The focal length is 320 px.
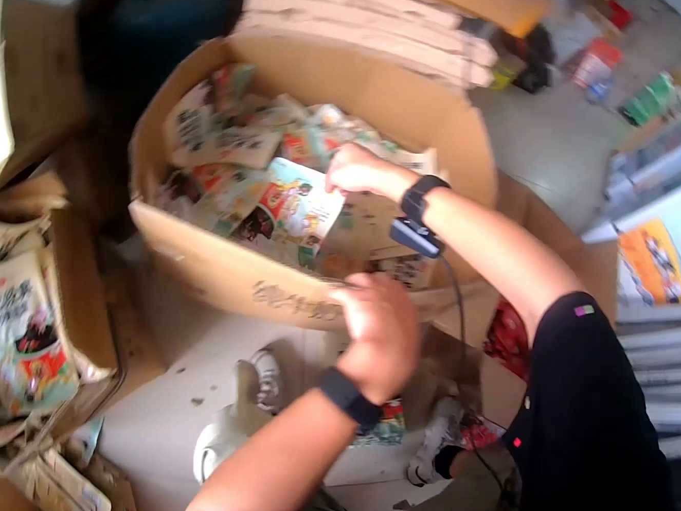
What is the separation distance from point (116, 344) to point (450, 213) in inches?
21.42

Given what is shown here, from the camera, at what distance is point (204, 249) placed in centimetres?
39.2

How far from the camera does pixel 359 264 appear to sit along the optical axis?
0.665 metres

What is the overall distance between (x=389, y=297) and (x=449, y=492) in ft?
1.538

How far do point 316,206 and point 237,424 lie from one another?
1.115 feet

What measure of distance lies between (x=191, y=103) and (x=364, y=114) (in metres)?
0.436

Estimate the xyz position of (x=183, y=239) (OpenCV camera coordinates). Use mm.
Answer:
(-210, -23, 386)

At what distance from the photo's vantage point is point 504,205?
80.1 cm

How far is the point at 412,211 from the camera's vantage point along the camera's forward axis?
34.5 centimetres

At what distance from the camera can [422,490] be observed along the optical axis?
69.8 cm

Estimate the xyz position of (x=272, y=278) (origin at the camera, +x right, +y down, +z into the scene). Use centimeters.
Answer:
(-9.2, 3.1, 42.2)

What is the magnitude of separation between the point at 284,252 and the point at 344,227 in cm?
19.3

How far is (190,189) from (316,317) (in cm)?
35.0

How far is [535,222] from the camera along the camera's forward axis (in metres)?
0.751

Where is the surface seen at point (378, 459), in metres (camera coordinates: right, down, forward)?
(0.097, 0.565, 0.738)

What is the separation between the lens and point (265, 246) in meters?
0.543

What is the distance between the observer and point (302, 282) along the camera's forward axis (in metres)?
0.406

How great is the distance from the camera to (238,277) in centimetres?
44.6
